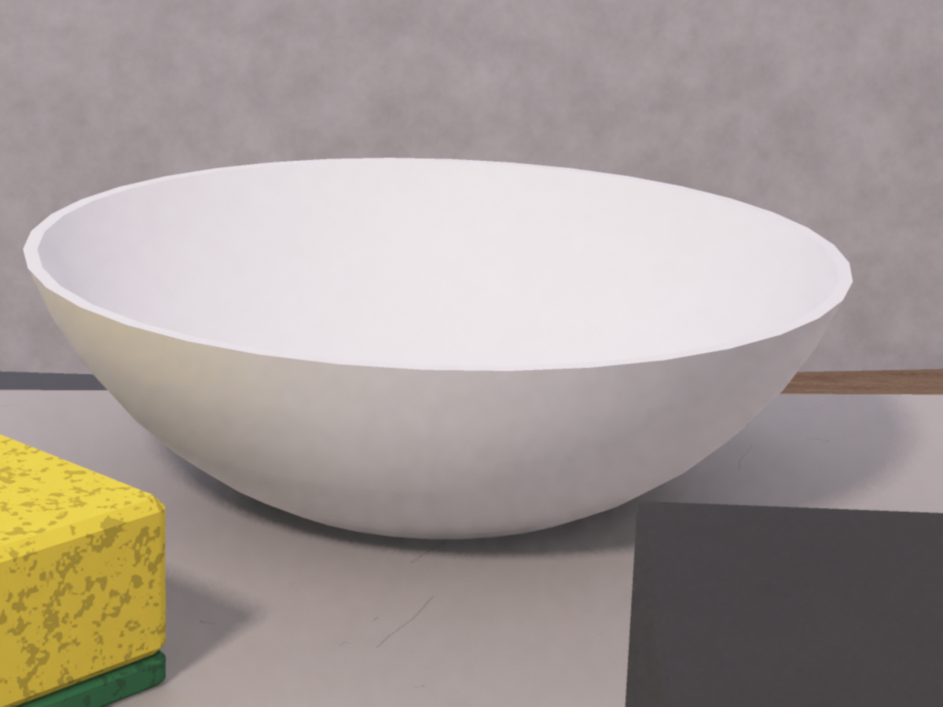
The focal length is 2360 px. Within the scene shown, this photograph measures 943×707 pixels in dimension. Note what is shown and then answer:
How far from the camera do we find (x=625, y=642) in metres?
0.460

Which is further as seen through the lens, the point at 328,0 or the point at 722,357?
the point at 328,0

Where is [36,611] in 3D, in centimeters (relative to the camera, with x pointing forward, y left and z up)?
(40.6, 7.5, -4.4)

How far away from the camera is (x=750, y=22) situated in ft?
9.686

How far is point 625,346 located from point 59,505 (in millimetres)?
204

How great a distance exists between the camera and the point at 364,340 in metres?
0.600

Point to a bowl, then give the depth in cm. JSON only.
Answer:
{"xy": [435, 302], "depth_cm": 60.8}

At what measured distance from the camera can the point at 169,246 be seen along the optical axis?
582 mm

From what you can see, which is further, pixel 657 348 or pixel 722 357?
pixel 657 348

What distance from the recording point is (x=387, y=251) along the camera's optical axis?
0.613m

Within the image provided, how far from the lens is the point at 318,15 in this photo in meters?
2.855

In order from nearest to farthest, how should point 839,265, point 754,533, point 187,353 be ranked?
point 754,533, point 187,353, point 839,265

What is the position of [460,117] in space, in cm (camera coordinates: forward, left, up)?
(292.3, 1.3, 29.2)

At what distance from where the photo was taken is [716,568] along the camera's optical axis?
0.336 meters

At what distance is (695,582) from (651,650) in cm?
1.4

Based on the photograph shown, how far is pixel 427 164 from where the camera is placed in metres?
0.618

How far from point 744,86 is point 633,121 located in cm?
14.8

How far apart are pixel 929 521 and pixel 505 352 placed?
25.2cm
